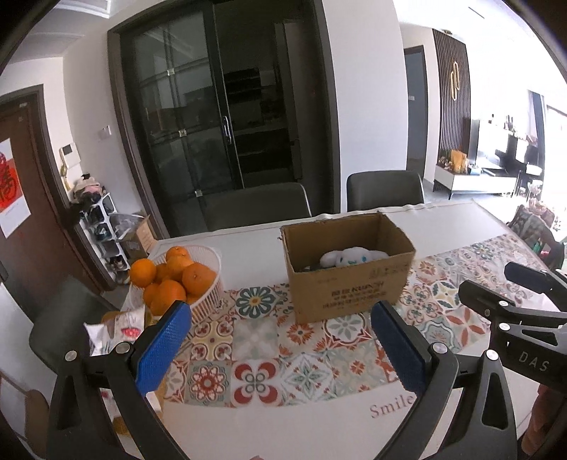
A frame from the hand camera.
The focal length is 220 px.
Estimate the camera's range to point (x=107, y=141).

about 45.6 in

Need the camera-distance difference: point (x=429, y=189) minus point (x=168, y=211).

about 30.7 in

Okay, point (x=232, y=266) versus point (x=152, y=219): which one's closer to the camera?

point (x=232, y=266)

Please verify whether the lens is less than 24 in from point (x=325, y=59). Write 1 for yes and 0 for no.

0

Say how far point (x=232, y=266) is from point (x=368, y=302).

about 14.7 in

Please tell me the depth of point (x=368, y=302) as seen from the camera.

about 15.8 in

